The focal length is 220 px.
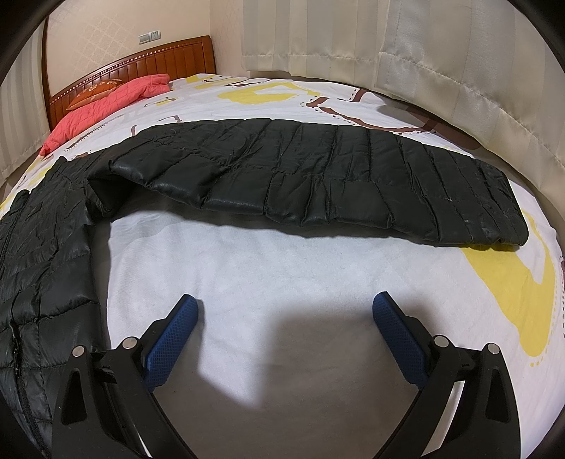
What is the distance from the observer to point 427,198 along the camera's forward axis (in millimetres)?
135

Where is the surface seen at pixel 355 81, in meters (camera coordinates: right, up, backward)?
(0.161, 0.363, -0.393)

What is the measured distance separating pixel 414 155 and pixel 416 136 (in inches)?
4.71

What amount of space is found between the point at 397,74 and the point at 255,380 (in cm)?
41.1

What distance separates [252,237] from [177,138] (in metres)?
0.125

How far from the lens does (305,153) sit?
0.173m

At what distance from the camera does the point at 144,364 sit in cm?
5.4

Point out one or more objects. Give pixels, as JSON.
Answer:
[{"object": "black jacket", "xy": [39, 247]}]

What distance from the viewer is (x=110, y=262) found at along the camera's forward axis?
0.378 ft

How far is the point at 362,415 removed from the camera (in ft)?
0.210

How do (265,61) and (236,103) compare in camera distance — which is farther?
(265,61)

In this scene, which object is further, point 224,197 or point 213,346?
point 224,197

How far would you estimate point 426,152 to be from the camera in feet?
0.597

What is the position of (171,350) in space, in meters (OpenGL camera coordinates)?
(-0.047, -0.046, -0.070)

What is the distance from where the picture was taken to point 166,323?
75mm

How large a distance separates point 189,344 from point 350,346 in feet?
0.246

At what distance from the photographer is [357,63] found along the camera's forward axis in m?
0.354
